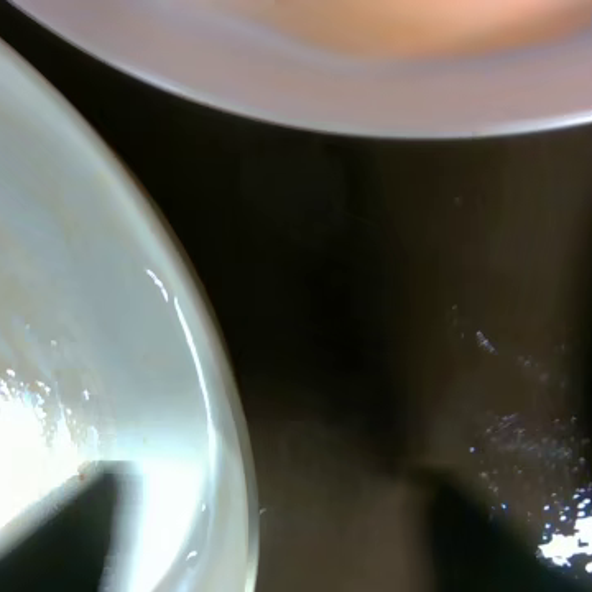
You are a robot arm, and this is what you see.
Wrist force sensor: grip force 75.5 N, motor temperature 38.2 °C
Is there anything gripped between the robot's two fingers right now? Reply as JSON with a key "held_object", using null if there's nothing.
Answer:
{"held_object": null}
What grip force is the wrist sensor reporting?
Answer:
The wrist sensor reports a grip force of 75.5 N.
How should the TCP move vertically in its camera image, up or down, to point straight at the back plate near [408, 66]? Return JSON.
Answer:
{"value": "up"}
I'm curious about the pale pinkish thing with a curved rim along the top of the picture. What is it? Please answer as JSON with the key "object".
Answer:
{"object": "a plate or shallow dish"}
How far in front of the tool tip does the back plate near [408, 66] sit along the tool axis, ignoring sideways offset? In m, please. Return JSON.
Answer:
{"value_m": 0.018}
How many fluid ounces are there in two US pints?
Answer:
32 US fluid ounces
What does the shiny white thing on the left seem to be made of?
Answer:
Probably glazed ceramic
